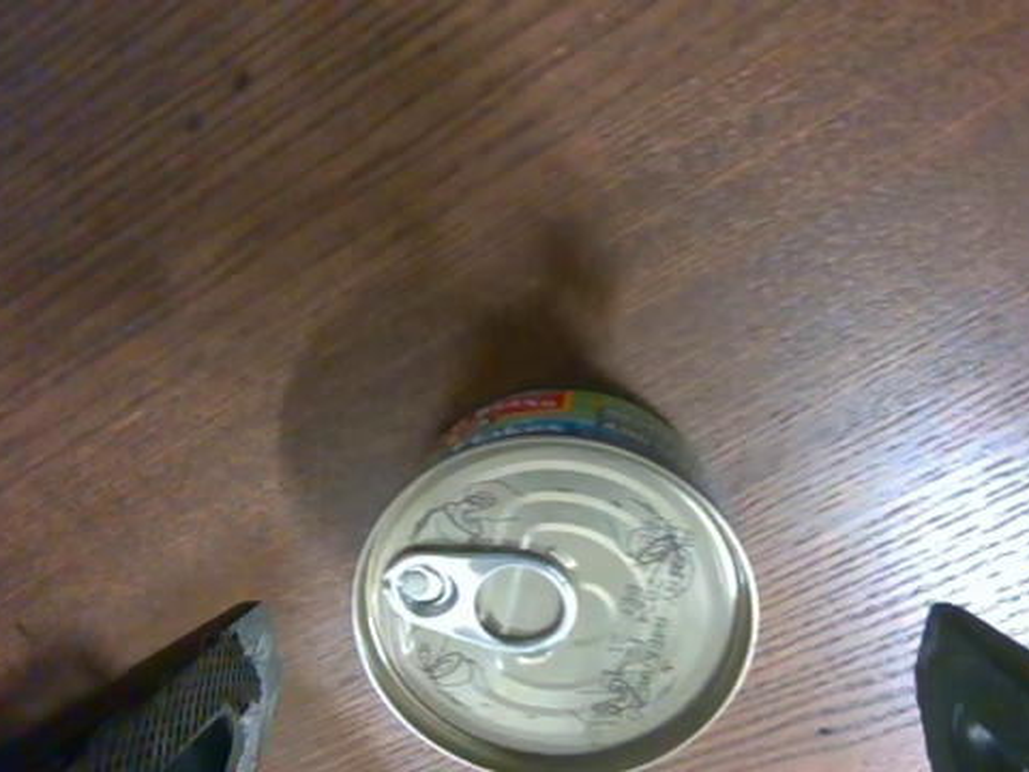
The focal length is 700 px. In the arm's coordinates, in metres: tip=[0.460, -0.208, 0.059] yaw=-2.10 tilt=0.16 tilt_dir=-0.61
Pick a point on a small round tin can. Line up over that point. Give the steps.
Small round tin can: at (554, 592)
Where the gripper would land: (600, 521)
Gap right in the picture ≈ -0.009 m
Gap up in the picture ≈ -0.014 m
Picture right, in the arm's axes = (cos(yaw), sin(yaw)) = (cos(-2.10), sin(-2.10)) = (-0.505, -0.863)
Picture up, in the arm's axes = (-sin(yaw), cos(yaw)) = (0.863, -0.505)
Move = gap right × picture right + gap up × picture up = -0.009 × (-0.505, -0.863) + (-0.014) × (0.863, -0.505) = (-0.008, 0.015) m
Goal = tip + move = (0.460, -0.208) + (-0.008, 0.015) = (0.452, -0.193) m
Distance to move = √((-0.008)² + 0.015²) = 0.017 m
Lined up already (within 0.02 m)? 0.017 < 0.02, so yes
